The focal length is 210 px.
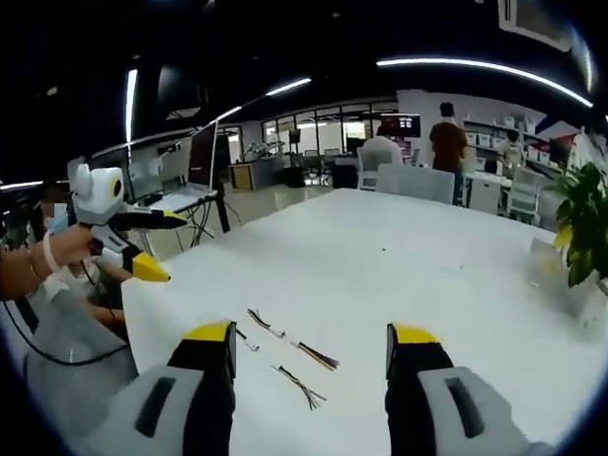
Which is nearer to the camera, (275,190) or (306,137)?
(275,190)

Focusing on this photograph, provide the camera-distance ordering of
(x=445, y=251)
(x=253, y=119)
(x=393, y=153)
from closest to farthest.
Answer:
(x=445, y=251) < (x=393, y=153) < (x=253, y=119)

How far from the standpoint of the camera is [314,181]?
5418 millimetres

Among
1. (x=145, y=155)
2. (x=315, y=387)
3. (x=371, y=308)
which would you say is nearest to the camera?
(x=315, y=387)

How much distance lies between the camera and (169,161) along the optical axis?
476.9cm

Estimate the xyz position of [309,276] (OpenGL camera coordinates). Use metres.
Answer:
(0.012, -0.106, -0.441)

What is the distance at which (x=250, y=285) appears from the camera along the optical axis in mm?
425

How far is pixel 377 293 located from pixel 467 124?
18.072ft

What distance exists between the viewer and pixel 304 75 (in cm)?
385.0

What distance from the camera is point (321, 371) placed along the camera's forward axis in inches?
9.02

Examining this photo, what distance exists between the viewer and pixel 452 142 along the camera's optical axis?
1.745 m

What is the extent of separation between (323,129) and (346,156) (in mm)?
1919

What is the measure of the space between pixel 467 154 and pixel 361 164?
4.637 feet

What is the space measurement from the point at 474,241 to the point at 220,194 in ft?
3.199

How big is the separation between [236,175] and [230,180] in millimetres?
506

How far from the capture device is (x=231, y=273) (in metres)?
0.469

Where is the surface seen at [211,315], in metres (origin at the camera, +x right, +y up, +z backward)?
(-0.176, -0.165, -0.340)

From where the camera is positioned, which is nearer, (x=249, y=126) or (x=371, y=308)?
(x=371, y=308)

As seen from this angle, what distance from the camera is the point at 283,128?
5771mm

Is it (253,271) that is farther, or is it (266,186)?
(266,186)

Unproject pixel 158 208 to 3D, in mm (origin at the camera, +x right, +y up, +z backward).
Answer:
(-508, 69, -590)

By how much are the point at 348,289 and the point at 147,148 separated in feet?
21.252

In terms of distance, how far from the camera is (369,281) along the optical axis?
403 mm
